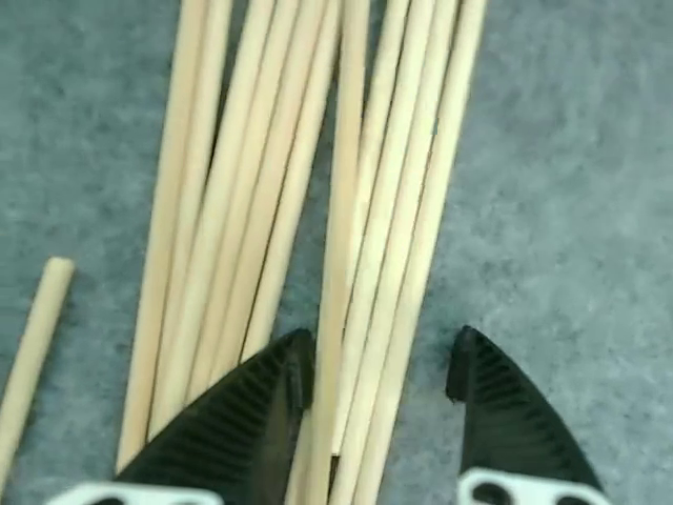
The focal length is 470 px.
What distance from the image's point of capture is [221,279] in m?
0.111

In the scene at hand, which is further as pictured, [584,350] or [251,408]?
[584,350]

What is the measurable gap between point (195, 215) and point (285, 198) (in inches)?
0.84

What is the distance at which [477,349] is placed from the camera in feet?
0.349

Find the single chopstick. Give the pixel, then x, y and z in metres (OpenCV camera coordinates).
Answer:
[33,342], at (-0.071, 0.020, 0.107)

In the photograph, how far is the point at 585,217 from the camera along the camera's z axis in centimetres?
12.3

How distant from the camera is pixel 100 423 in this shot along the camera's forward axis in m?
0.115

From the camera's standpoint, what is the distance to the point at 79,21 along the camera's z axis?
0.362 feet

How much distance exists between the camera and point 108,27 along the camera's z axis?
0.364 ft

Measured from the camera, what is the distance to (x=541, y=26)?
0.120 metres

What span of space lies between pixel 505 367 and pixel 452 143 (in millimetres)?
54

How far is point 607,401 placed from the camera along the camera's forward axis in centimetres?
12.6

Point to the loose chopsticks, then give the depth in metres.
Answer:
[368, 180], 0.115 metres

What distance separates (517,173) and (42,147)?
11.5 centimetres

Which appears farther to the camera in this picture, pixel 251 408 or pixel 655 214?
pixel 655 214

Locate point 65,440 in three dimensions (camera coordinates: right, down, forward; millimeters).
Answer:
(-68, 45, 114)

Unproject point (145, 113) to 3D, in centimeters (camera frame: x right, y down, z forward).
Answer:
(-4.7, -3.3, 11.2)

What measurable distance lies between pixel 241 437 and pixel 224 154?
2.40 inches
